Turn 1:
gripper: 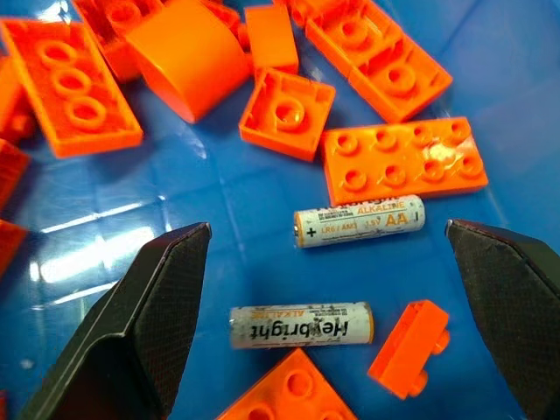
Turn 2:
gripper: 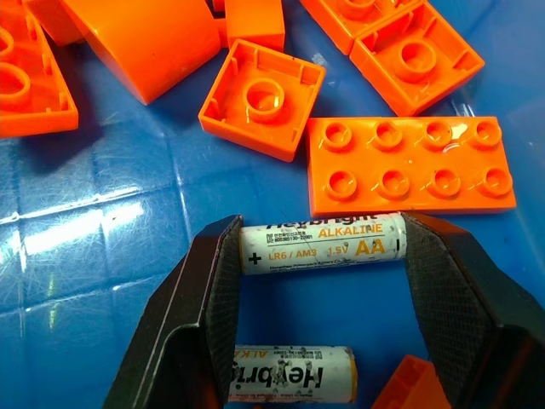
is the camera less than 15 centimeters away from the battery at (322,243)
yes
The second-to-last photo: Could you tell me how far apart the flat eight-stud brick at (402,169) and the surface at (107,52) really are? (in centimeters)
12.2
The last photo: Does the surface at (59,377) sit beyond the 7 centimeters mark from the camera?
yes
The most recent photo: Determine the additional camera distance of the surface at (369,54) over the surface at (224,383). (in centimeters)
4.5
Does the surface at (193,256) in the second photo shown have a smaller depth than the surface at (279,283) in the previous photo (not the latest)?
yes
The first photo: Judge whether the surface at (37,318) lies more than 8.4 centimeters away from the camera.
yes
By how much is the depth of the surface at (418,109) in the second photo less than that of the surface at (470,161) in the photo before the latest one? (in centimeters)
2.3
